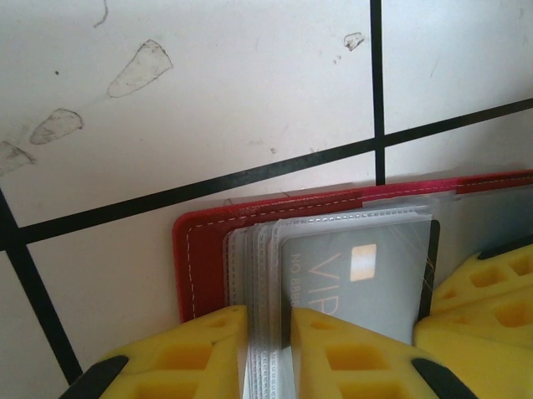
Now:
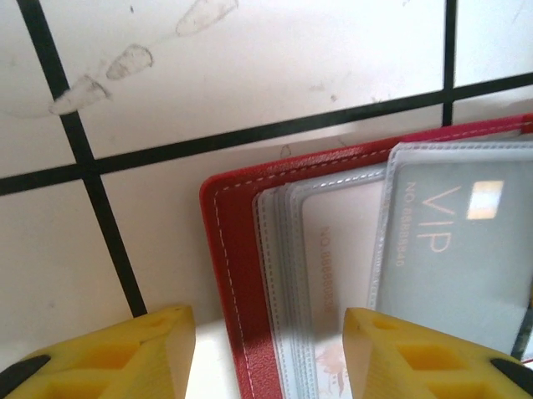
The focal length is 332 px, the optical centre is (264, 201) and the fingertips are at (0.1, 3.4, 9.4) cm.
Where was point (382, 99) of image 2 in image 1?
[320, 149]
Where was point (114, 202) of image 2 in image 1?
[43, 270]
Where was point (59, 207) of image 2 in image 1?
out of view
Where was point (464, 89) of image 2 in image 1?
[393, 137]
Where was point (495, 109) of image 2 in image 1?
[420, 154]
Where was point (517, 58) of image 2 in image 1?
[436, 108]
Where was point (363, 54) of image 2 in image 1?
[299, 109]
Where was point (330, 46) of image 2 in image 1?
[267, 102]
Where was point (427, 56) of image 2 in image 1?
[359, 108]
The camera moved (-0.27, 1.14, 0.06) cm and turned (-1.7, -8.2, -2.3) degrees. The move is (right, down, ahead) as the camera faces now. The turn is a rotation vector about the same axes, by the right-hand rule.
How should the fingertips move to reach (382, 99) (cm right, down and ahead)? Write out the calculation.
In image 1: (320, 149)
Lens distortion: small
Without the rotation = (320, 149) rotated by (1.7, 8.2, 2.3) degrees = (373, 140)
Shift in y = 140 - 99 = 41 px
Pixels from centre = 140 - 201 = -61 px
Depth = (focal length * move down - pixels from centre * move ahead) / shift = (332 * 1.14 - (-61) * 0.06) / 41 = (378.48 - (-3.66)) / 41 = 382.14 / 41 = 9.3 cm
Right of the camera = (x - centre x) * depth / focal length = (382 - 264) * 9.3 / 332 = 3.3 cm
Down from the camera = (y - centre y) * depth / focal length = (99 - 201) * 9.3 / 332 = -2.9 cm
Offset = (right, down, depth) - fingertips = (3.3, -2.9, 9.3) - (0.1, 3.4, 9.4) = (3.2, -6.3, -0.1) cm
Between the fingers? no
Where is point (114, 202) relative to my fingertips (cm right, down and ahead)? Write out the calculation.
In image 1: (43, 270)
Lens distortion: small
Without the rotation = (43, 270) rotated by (1.7, 8.2, 2.3) degrees = (105, 248)
Shift in y = 248 - 202 = 46 px
Pixels from centre = 248 - 201 = 47 px
Depth = (focal length * move down - pixels from centre * move ahead) / shift = (332 * 1.14 - 47 * 0.06) / 46 = (378.48 - 2.82) / 46 = 375.66 / 46 = 8.2 cm
Right of the camera = (x - centre x) * depth / focal length = (114 - 264) * 8.2 / 332 = -3.7 cm
Down from the camera = (y - centre y) * depth / focal length = (202 - 201) * 8.2 / 332 = 0.0 cm
Offset = (right, down, depth) - fingertips = (-3.7, 0.0, 8.2) - (0.1, 3.4, 9.4) = (-3.8, -3.4, -1.2) cm
Between the fingers? no
